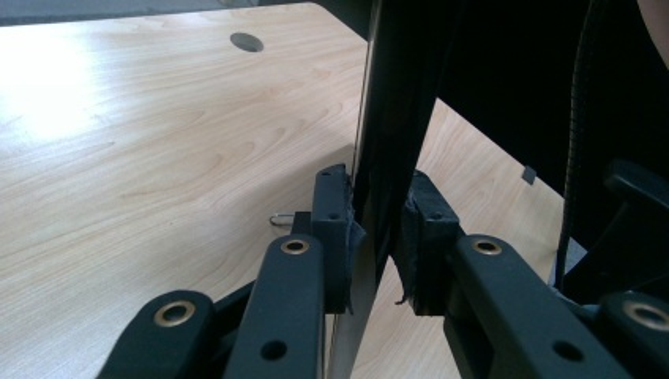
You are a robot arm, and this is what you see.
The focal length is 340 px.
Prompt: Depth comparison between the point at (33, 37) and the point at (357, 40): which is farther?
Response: The point at (357, 40) is deeper.

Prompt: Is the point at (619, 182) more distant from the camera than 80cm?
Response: no

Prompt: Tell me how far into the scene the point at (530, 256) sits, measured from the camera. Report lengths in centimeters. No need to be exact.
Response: I'd say 43cm.

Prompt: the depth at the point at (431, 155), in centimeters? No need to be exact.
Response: I'd say 49cm.

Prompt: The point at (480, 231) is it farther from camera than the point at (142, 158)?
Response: yes

